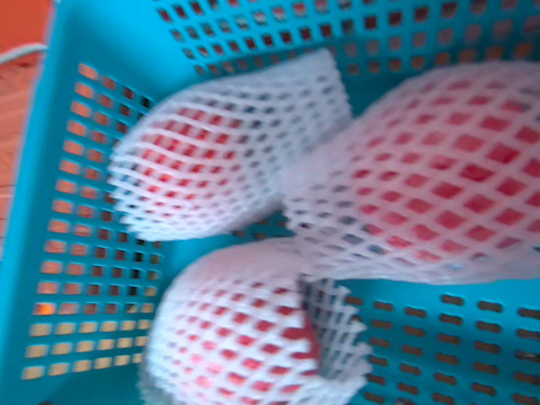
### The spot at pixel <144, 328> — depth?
Maybe 215 mm.

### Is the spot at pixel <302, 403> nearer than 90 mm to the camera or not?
No.

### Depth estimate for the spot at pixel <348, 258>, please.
150 mm, roughly.

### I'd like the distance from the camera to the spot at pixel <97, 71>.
Looks like 196 mm.

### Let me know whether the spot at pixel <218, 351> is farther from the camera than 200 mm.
No.

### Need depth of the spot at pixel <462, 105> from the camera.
The camera is 133 mm from the spot at pixel <462, 105>.

